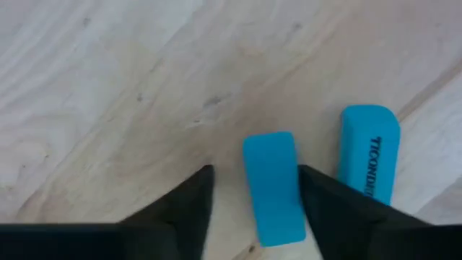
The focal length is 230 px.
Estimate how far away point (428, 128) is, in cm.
10.0
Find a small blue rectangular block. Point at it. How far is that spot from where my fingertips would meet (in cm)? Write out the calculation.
Where the fingertips would meet: pixel (254, 172), depth ~ 11.0 cm
Small blue rectangular block: pixel (270, 154), depth ~ 8.8 cm
Forward = object depth - fingertip depth = 8.8 - 11.0 = -2.2 cm
Right of the fingertips ~ 0.4 cm
Down from the fingertips ~ -1.0 cm
Straight-line distance = sqrt(forward**2 + right**2 + down**2) = sqrt((-2.2)**2 + 0.4**2 + (-1.0)**2) = 2.4 cm
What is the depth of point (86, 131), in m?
0.097
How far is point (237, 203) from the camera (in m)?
0.107
